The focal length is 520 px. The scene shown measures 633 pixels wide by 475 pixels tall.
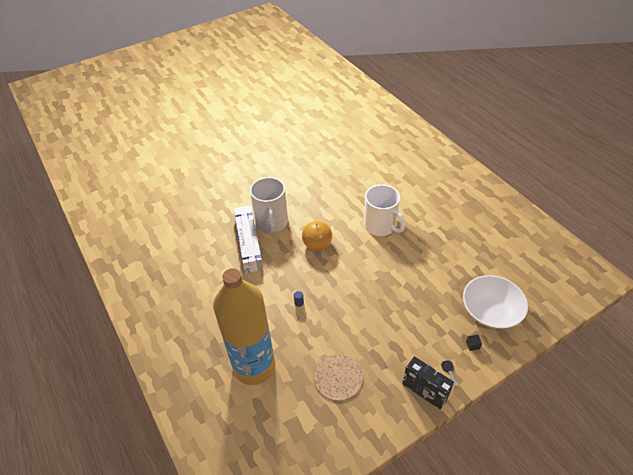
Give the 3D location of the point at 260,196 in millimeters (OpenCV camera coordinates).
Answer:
(-142, -104, 1333)

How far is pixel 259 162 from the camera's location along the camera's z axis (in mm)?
1506

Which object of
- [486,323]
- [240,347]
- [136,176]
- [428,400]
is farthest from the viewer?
[136,176]

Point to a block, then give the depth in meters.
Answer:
(474, 342), 1.083 meters

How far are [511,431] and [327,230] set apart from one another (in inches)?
45.22

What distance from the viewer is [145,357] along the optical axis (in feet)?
3.634

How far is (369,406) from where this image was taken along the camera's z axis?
102.4 cm

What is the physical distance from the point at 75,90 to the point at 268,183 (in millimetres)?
914

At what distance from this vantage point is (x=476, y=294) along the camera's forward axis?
117.3 centimetres

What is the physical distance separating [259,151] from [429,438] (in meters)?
1.164

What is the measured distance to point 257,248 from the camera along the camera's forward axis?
1.244 metres

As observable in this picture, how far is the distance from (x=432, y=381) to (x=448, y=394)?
0.051 metres

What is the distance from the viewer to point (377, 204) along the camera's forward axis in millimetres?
1340

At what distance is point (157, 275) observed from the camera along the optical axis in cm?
125.0

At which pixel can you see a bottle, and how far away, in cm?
(244,328), 89.9 cm

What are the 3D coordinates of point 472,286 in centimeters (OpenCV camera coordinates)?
(34.8, 11.0, 116.7)

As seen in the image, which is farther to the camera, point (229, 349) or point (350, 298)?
point (350, 298)

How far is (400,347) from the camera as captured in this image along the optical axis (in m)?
1.105

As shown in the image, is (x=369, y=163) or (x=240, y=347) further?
(x=369, y=163)

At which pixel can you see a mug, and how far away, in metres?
(382, 217), 1.258 metres
